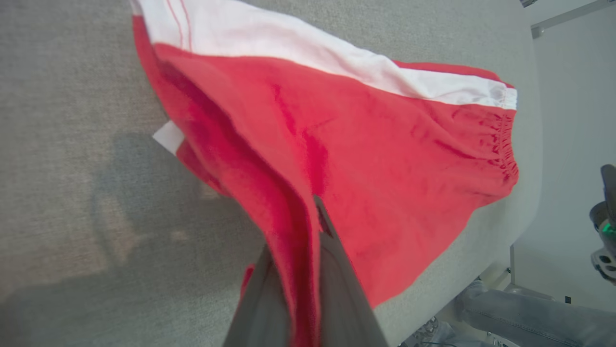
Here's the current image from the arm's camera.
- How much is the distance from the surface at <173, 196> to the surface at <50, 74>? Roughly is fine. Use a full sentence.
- The 3D distance between the surface at <173, 196> and the surface at <50, 74> comes to 71 millimeters.
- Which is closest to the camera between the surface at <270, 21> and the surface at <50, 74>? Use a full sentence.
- Comparing how far the surface at <270, 21> and the surface at <50, 74> are from the camera, the nearer is the surface at <50, 74>.
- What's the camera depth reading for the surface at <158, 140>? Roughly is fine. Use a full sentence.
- The picture puts the surface at <158, 140> at a depth of 114 millimeters.
